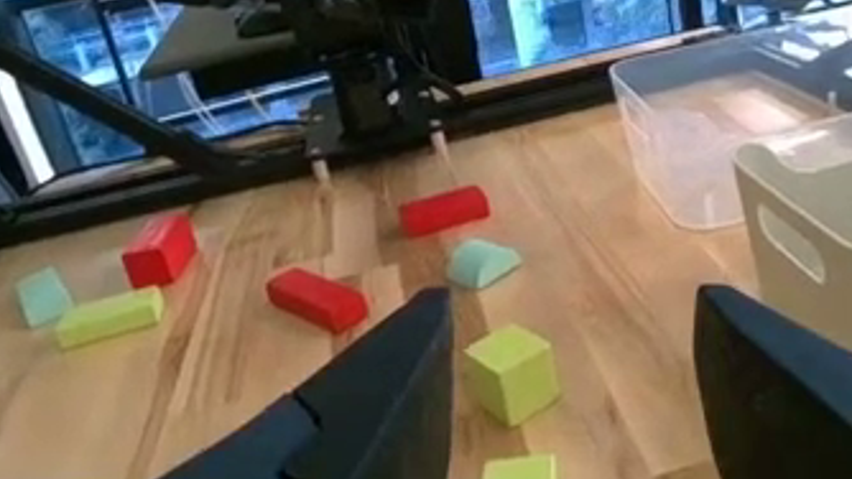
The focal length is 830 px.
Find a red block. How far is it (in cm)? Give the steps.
Position in the image: (442, 212)
Edges: (400, 223), (486, 199)
Span in the image = sqrt((486 - 400)^2 + (223 - 199)^2) = 89 px
Real span ≈ 6.4 cm
Depth = focal length * real span / span in the image = 830 * 6.4 / 89 = 59.7 cm
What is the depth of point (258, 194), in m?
0.728
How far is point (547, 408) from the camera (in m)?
0.383
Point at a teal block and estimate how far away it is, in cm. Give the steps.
Position in the image: (480, 261)
Edges: (450, 264), (519, 264)
Span in the image = 519 - 450 = 69 px
Real span ≈ 4.3 cm
Depth = focal length * real span / span in the image = 830 * 4.3 / 69 = 51.7 cm
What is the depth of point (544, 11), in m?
3.381
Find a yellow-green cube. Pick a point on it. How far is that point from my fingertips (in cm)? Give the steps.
Where the fingertips would meet: pixel (585, 319), depth ≈ 10.9 cm
Yellow-green cube: pixel (508, 355), depth ≈ 37.9 cm
Ahead = object depth - fingertip depth = 37.9 - 10.9 = 27.0 cm
Right of the fingertips ≈ -0.9 cm
Down from the fingertips ≈ 6.2 cm
Distance = sqrt(ahead^2 + right^2 + down^2) = sqrt(27.0^2 + (-0.9)^2 + 6.2^2) = 27.7 cm
